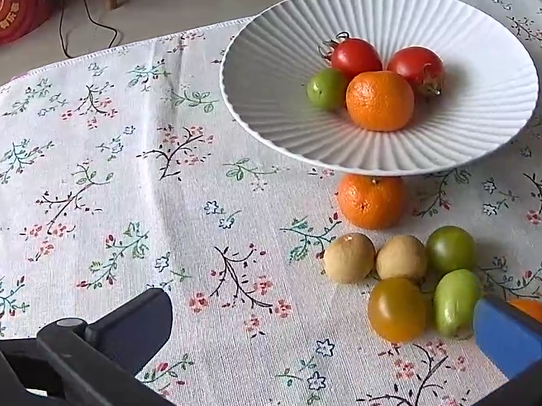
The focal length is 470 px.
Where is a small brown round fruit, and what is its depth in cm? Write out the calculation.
Pixel: (349, 258)
Endpoints: (323, 258), (374, 258)
Apparent span = 374 − 323 = 51 px
Physical span ≈ 2.6 cm
Distance from the camera = focal length × physical span ÷ apparent span = 470 × 2.6 ÷ 51 = 24.0 cm
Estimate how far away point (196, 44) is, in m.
0.393
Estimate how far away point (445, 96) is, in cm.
31.5
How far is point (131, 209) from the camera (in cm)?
27.9
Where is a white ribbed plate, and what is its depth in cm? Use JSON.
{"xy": [490, 92], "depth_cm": 30.0}
